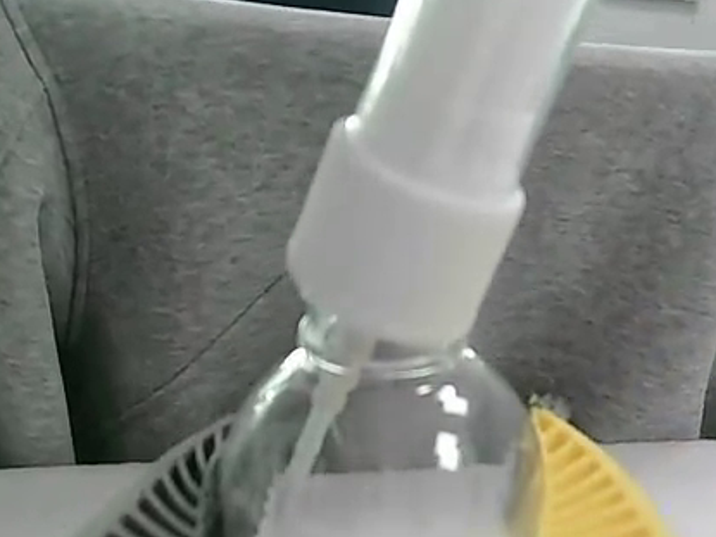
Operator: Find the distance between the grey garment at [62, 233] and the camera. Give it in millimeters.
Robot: 362 millimeters or so.
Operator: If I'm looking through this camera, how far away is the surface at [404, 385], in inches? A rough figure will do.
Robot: 4 inches or so.
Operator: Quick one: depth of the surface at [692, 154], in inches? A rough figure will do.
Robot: Looks like 14 inches.
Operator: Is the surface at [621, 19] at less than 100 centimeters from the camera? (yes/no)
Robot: no
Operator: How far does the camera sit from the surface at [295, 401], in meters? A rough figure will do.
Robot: Around 0.09 meters.
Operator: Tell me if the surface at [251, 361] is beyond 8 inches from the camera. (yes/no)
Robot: yes
